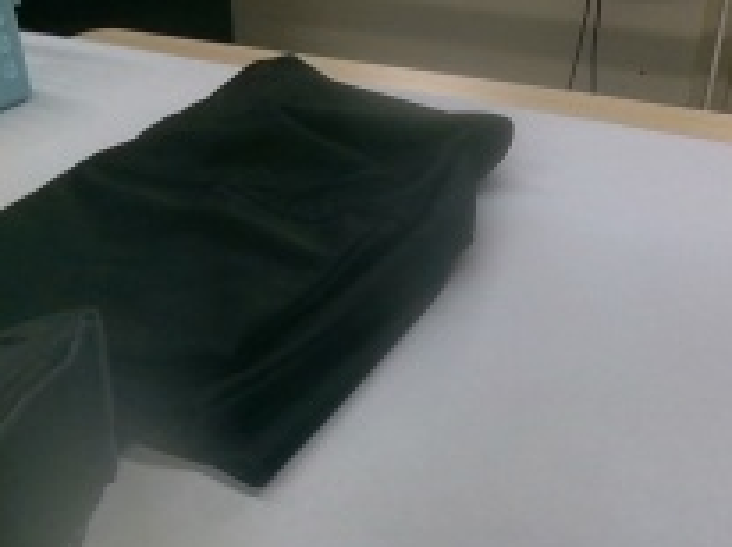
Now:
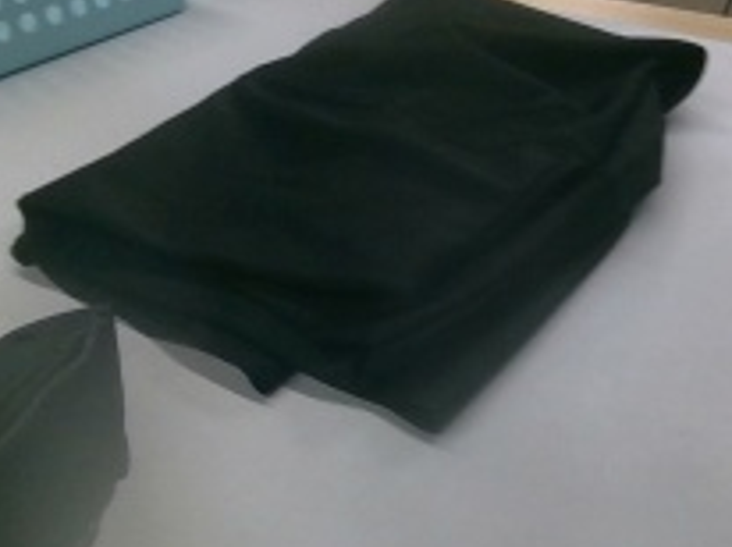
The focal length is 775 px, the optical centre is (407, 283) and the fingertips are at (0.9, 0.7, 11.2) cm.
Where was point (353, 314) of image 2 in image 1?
[179, 381]
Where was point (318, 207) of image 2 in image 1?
[149, 284]
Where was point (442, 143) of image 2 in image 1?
[270, 217]
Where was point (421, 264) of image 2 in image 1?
[244, 330]
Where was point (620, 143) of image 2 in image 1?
[433, 209]
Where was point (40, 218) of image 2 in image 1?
out of view
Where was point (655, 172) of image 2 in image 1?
[468, 233]
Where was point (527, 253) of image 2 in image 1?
[344, 314]
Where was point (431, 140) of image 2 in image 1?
[260, 214]
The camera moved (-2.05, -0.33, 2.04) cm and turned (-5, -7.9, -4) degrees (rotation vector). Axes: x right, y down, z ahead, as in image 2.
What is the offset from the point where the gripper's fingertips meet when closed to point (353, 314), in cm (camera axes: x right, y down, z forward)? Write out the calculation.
In image 1: (179, 381)
Lens distortion: small
With the camera's turn undone = (179, 381) rotated by (5, 7.9, 4) degrees = (289, 299)
Parallax in x = 289 - 353 = -64 px
Pixels from centre = 289 - 407 = -118 px
Depth = (focal length * move right - pixels from centre * move ahead) / parallax = (775 * (-2.05) - (-118) * 2.04) / (-64) = (-1588.75 - (-240.72)) / (-64) = -1348.03 / (-64) = 21.1 cm
Right of the camera = (x - centre x) * depth / focal length = (353 - 407) * 21.1 / 775 = -1.5 cm
Down from the camera = (y - centre y) * depth / focal length = (314 - 283) * 21.1 / 775 = 0.8 cm
Offset = (right, down, depth) - fingertips = (-1.5, 0.8, 21.1) - (0.9, 0.7, 11.2) = (-2.4, 0.1, 9.9) cm
Would the fingertips close on that exact spot? no
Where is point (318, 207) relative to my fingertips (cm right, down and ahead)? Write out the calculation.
In image 1: (149, 284)
Lens distortion: small
With the camera's turn undone = (149, 284) rotated by (5, 7.9, 4) degrees = (265, 203)
Parallax in x = 265 - 318 = -53 px
Pixels from centre = 265 - 407 = -142 px
Depth = (focal length * move right - pixels from centre * move ahead) / parallax = (775 * (-2.05) - (-142) * 2.04) / (-53) = (-1588.75 - (-289.68)) / (-53) = -1299.07 / (-53) = 24.5 cm
Right of the camera = (x - centre x) * depth / focal length = (318 - 407) * 24.5 / 775 = -2.8 cm
Down from the camera = (y - centre y) * depth / focal length = (207 - 283) * 24.5 / 775 = -2.4 cm
Offset = (right, down, depth) - fingertips = (-2.8, -2.4, 24.5) - (0.9, 0.7, 11.2) = (-3.7, -3.1, 13.3) cm
Would the fingertips close on that exact spot? no
